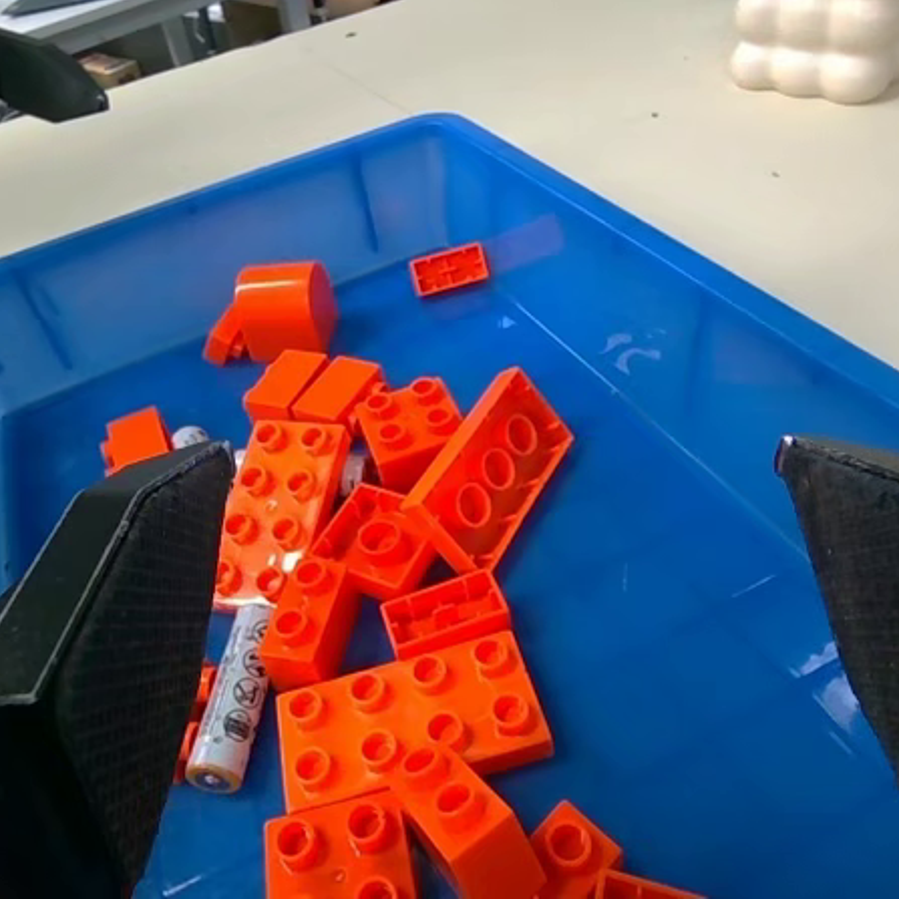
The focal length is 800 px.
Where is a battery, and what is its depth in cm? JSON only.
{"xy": [222, 749], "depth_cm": 17.5}
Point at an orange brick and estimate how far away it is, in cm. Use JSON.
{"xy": [477, 839], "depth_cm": 13.9}
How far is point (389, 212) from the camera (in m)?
0.342
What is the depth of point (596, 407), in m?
0.249
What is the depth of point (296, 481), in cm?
22.9
